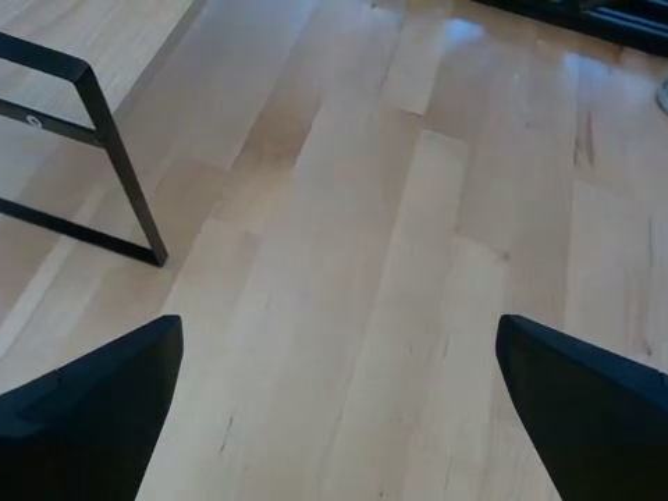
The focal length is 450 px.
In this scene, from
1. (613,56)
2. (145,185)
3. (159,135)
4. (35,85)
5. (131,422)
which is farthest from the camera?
(613,56)

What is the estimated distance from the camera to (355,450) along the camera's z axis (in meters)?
0.29

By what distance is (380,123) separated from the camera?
0.41 metres

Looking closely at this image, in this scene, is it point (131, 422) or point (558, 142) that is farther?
point (558, 142)

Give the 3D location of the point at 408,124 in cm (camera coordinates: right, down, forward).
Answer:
(6.6, -11.4, 41.7)

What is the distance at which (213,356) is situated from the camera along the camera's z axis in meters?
0.30

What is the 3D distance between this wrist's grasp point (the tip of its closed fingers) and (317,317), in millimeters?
213

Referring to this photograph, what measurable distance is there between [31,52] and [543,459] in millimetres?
207

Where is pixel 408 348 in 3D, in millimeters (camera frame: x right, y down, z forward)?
(51, 69, 322)

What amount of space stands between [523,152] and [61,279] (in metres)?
0.40

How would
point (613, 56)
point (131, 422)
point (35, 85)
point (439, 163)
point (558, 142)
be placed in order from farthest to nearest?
1. point (613, 56)
2. point (558, 142)
3. point (439, 163)
4. point (35, 85)
5. point (131, 422)

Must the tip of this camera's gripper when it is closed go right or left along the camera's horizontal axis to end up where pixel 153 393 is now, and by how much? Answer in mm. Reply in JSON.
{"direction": "left", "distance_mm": 36}

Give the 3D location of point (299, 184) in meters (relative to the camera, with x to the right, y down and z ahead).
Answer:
(-0.029, -0.054, 0.369)

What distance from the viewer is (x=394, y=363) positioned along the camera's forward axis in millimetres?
315

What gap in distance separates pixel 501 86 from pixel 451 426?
32.8cm

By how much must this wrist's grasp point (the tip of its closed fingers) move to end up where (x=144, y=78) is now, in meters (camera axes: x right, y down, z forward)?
(-0.092, -0.104, 0.101)

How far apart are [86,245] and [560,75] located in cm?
47.4

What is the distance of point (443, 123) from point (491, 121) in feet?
0.16

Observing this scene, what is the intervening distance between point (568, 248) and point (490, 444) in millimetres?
176

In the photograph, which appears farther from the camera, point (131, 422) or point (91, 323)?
point (91, 323)

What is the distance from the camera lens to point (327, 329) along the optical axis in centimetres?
31.8

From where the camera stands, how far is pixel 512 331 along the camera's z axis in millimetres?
102

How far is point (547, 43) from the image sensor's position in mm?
498

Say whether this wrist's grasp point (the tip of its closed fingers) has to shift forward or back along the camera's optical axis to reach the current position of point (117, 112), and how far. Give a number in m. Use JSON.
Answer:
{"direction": "forward", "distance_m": 0.088}

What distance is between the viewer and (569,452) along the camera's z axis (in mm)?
85

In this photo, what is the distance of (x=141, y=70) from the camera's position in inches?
8.23
